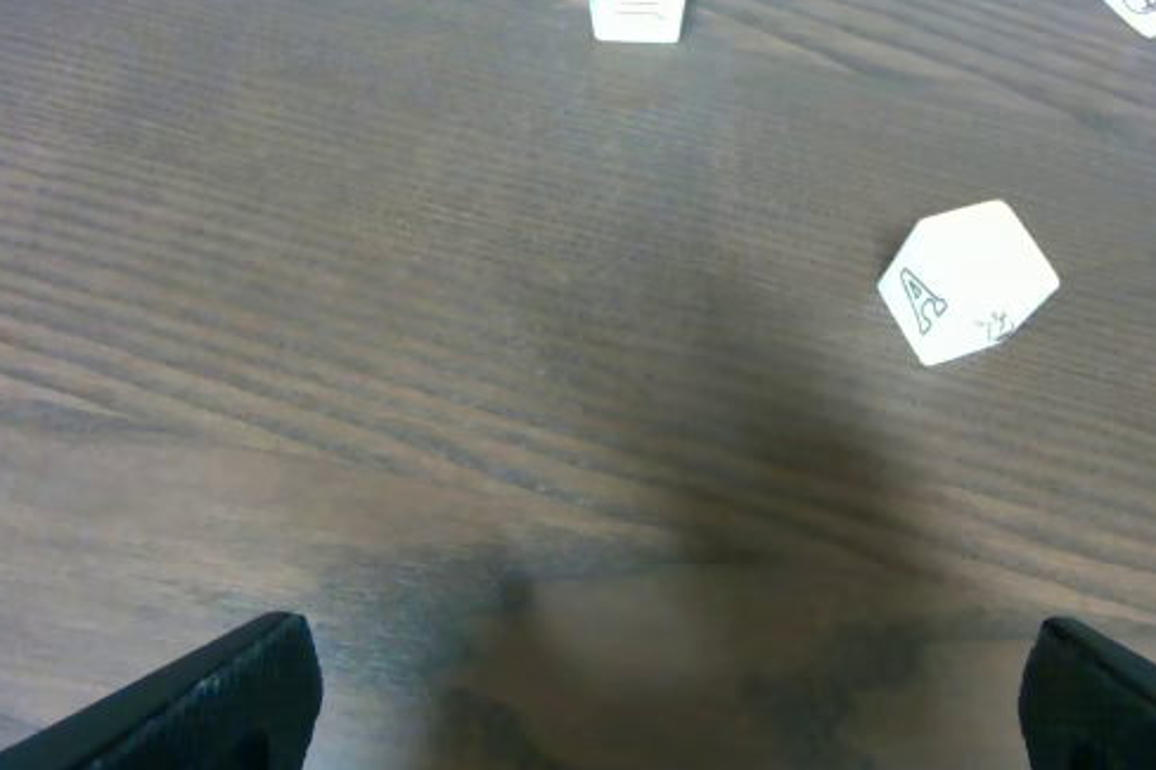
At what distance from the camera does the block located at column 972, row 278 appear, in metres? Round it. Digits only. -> 0.20
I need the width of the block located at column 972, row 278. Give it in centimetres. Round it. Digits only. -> 4
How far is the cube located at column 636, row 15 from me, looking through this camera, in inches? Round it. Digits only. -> 10
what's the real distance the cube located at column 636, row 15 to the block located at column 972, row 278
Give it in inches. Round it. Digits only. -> 6
